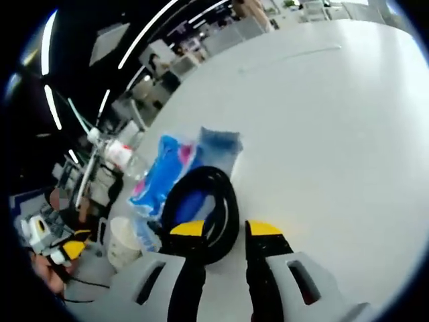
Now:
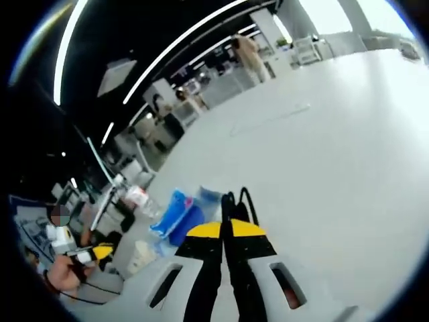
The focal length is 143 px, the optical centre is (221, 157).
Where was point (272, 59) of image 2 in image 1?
[278, 17]
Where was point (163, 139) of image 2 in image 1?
[161, 98]
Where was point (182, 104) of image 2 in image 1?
[181, 59]
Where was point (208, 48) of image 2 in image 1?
[209, 7]
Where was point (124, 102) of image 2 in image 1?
[119, 67]
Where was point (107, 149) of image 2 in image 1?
[105, 117]
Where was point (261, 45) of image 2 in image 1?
[266, 6]
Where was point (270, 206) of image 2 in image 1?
[329, 156]
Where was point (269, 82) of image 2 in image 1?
[280, 29]
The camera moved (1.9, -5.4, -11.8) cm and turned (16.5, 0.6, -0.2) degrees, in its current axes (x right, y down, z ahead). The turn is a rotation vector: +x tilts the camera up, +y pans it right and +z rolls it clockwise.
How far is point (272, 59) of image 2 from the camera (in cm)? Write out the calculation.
Match in image 1: (278, 17)
Lens distortion: too large to triangulate
Estimated depth ≈ 234.1 cm
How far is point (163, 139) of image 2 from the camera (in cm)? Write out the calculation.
Match in image 1: (161, 98)
Lens distortion: too large to triangulate
Estimated depth ≈ 406.2 cm
